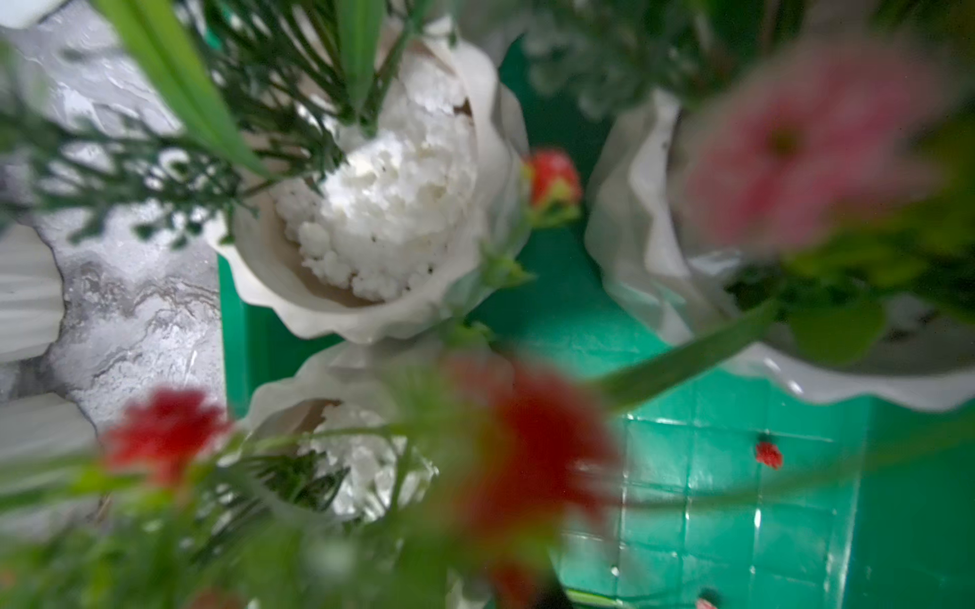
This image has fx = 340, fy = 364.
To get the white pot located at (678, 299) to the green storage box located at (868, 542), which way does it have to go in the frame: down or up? down
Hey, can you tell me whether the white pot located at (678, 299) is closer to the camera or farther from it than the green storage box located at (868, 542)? closer
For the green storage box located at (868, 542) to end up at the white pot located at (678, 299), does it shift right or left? left
